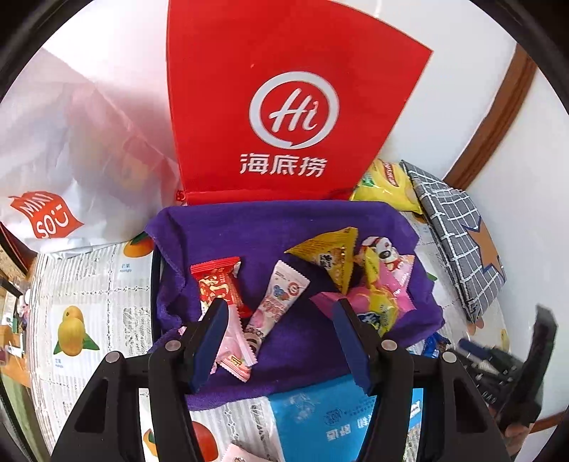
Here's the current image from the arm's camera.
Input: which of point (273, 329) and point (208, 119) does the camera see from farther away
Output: Point (273, 329).
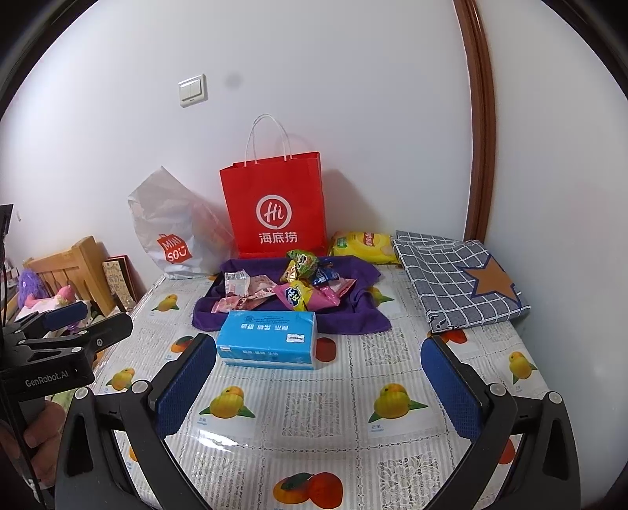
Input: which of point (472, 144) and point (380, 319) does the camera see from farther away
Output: Point (472, 144).
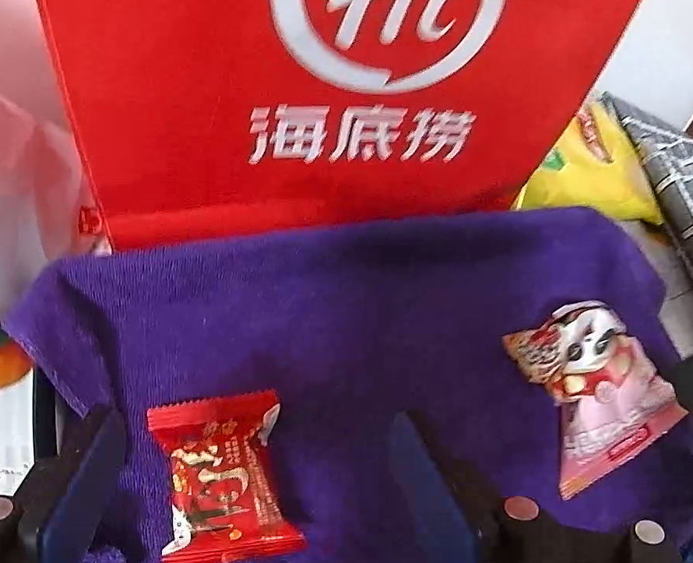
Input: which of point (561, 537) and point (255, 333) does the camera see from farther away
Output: Point (255, 333).
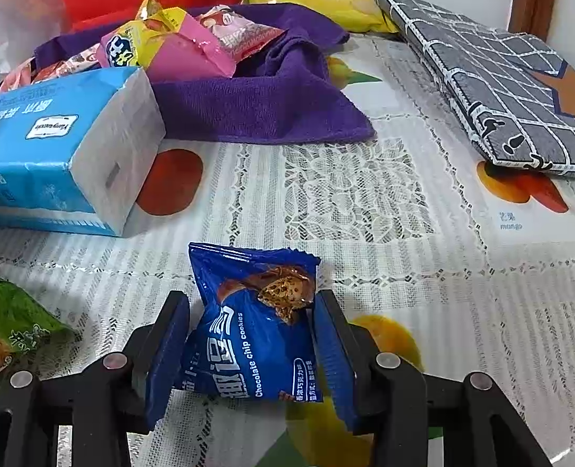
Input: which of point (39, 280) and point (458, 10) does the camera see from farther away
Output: Point (458, 10).
